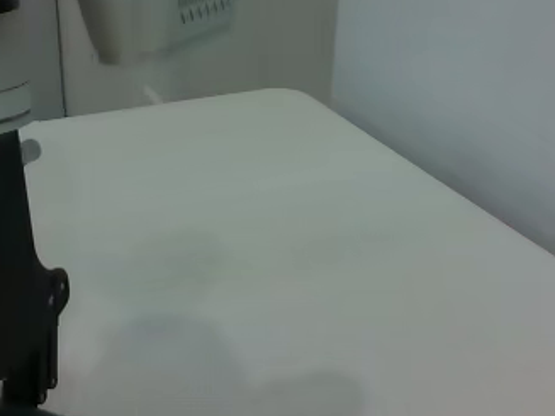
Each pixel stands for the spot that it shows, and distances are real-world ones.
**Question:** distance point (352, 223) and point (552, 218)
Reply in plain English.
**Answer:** Around 13.4 centimeters.

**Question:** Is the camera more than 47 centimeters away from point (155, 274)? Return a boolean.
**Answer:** true

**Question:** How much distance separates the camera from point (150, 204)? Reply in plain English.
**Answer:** The camera is 67.8 centimeters from point (150, 204).

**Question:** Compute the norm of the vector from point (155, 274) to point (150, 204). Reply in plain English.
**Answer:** Approximately 8.9 centimeters.

